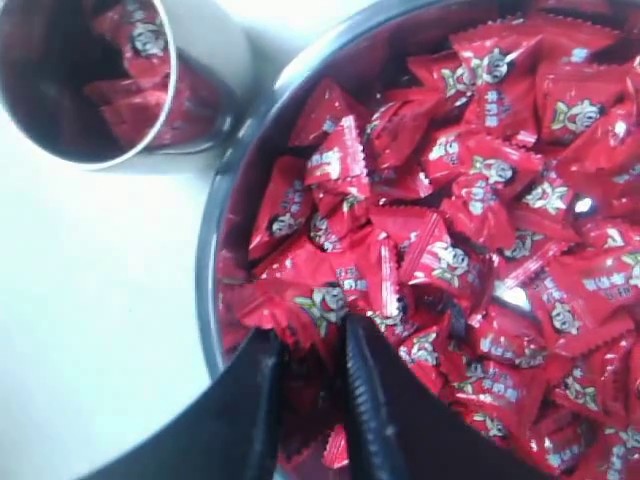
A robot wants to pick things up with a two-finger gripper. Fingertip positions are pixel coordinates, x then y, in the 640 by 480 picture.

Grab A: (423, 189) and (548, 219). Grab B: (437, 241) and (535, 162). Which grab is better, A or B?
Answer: A

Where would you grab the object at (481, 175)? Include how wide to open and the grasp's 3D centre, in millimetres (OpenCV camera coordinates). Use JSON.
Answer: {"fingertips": [[414, 203], [550, 197]], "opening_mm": 45, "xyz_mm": [57, -6, 175]}

